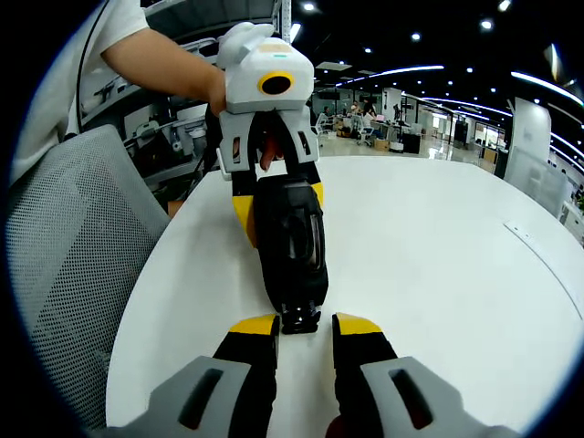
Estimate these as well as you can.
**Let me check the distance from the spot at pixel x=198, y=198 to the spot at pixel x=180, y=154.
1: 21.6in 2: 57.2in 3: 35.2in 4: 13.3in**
3: 35.2in

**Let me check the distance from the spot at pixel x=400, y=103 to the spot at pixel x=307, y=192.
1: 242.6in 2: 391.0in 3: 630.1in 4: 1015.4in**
1: 242.6in

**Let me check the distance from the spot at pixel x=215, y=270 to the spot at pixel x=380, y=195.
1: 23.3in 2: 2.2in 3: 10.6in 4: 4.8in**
3: 10.6in

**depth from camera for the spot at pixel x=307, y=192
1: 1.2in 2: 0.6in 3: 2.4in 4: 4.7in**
4: 4.7in

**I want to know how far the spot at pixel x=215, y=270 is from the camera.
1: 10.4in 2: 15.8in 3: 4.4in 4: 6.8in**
4: 6.8in

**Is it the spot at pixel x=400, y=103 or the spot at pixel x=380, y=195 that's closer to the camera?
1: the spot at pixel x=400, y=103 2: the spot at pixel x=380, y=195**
2: the spot at pixel x=380, y=195

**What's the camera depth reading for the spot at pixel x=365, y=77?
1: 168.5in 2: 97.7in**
1: 168.5in

